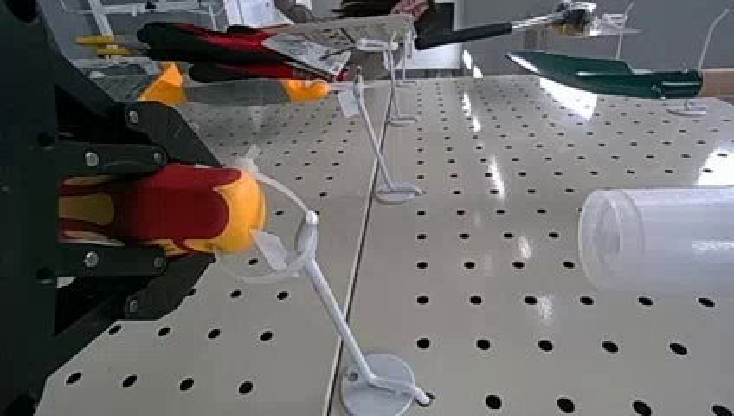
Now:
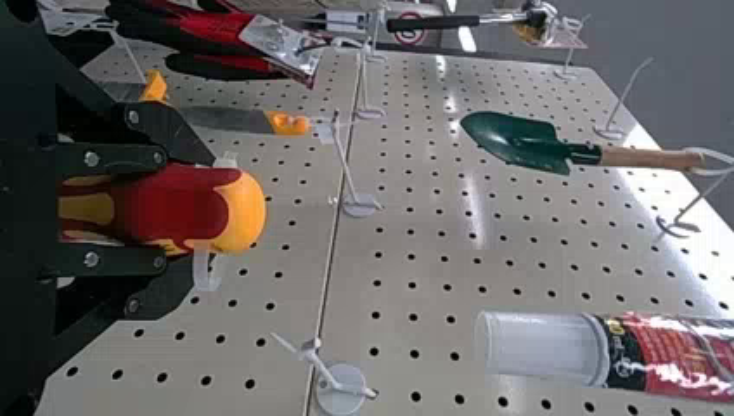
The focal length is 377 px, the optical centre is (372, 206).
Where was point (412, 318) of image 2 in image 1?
[475, 301]
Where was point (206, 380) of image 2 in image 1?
[187, 384]
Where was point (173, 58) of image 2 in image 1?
[197, 67]
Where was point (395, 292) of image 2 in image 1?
[447, 273]
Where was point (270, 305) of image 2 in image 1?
[283, 295]
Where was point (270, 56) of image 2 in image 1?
[294, 59]
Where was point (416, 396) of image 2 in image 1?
[493, 401]
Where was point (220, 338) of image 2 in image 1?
[214, 333]
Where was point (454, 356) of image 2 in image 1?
[544, 345]
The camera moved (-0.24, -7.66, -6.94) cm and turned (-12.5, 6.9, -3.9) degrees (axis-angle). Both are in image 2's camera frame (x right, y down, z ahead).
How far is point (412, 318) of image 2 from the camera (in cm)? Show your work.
Match in image 1: (475, 301)
Lens distortion: small
With the camera's turn undone = (475, 301) rotated by (12.5, -6.9, 3.9) degrees = (421, 220)
Disparity in y = 220 − 318 = -98 px
Pixels from centre = 220 − 206 = 14 px
Depth = (focal length × move down − pixels from centre × move ahead) / disparity = (377 × (-7.66) − 14 × (-6.94)) / (-98) = (-2887.82 − (-97.16)) / (-98) = -2790.66 / (-98) = 28.5 cm
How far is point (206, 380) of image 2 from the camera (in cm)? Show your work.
Match in image 1: (187, 384)
Lens distortion: small
With the camera's turn undone = (187, 384) rotated by (12.5, -6.9, 3.9) degrees = (134, 286)
Disparity in y = 286 − 380 = -94 px
Pixels from centre = 286 − 206 = 80 px
Depth = (focal length × move down − pixels from centre × move ahead) / disparity = (377 × (-7.66) − 80 × (-6.94)) / (-94) = (-2887.82 − (-555.2)) / (-94) = -2332.62 / (-94) = 24.8 cm
